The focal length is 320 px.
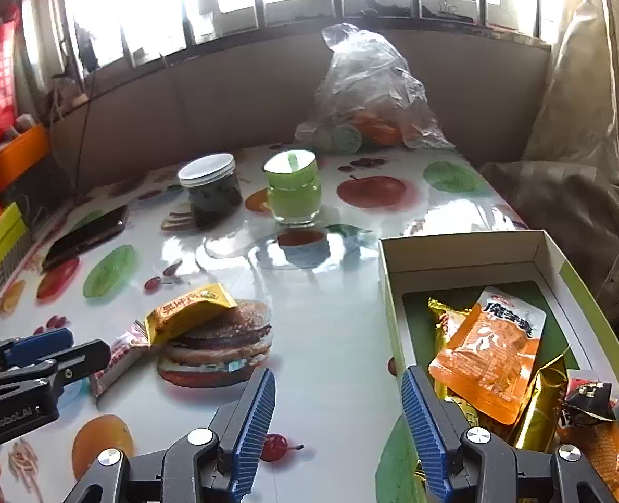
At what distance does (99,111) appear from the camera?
527 millimetres

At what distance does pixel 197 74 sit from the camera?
0.516m

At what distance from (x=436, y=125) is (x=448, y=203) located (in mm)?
176

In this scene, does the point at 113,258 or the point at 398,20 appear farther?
the point at 398,20

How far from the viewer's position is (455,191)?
346 mm

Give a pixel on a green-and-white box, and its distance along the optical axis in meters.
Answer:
(596, 312), 0.147 meters

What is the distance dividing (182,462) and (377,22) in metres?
0.636

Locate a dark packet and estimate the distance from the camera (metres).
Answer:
(590, 398), 0.101 metres

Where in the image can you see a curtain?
(612,145)

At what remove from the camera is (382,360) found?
0.194 metres

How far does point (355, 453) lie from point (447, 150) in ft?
1.473

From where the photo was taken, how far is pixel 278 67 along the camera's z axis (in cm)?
51.4

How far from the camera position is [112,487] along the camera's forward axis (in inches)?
1.96

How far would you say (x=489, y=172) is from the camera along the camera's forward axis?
1.840 feet

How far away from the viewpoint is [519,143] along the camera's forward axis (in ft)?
1.812

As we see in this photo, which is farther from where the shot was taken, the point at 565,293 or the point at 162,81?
the point at 162,81

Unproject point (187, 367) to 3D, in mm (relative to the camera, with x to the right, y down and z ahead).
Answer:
(-91, 82, 210)

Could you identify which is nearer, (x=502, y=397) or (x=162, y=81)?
(x=502, y=397)

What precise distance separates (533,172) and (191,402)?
24.39 inches

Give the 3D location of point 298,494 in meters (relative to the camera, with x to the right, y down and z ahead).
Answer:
(-0.009, 0.128, 0.134)
